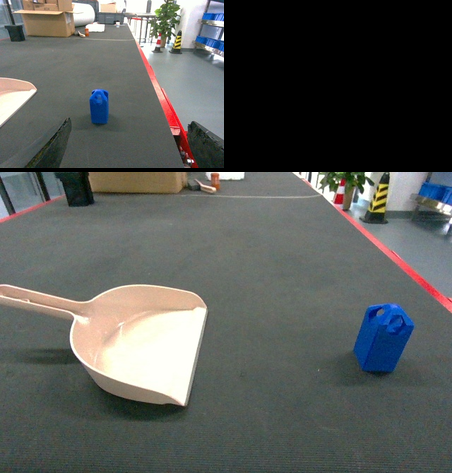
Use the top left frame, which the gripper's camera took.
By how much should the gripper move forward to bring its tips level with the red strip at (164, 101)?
0.331 metres
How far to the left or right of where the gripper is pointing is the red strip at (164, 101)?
Right 0.165 metres
